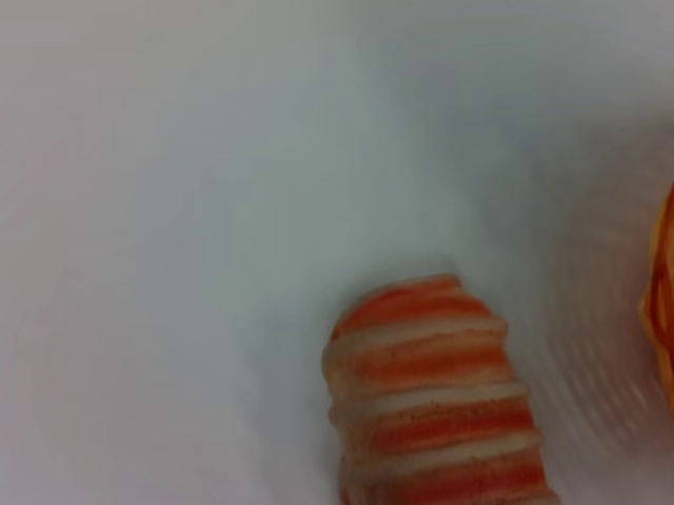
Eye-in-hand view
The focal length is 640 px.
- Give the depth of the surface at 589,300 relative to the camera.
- 23.9 centimetres
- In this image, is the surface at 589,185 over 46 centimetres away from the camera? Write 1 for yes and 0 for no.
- 0
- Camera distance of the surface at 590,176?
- 25.8 centimetres
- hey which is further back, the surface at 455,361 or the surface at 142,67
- The surface at 142,67
